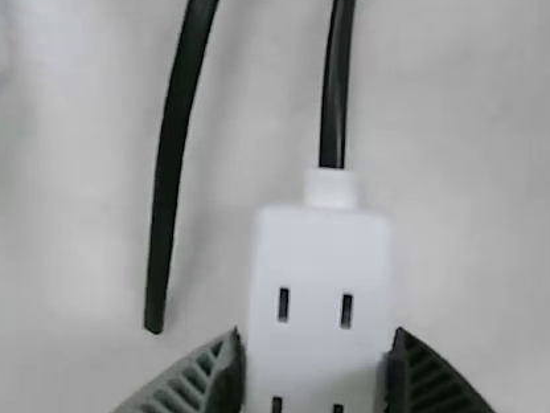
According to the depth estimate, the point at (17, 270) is 13.4 cm from the camera.
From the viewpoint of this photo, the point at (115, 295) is 13.7 cm away.
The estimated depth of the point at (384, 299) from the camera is 11.5 cm.
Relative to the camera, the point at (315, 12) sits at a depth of 11.6 cm.
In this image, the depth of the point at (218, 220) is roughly 13.2 cm.
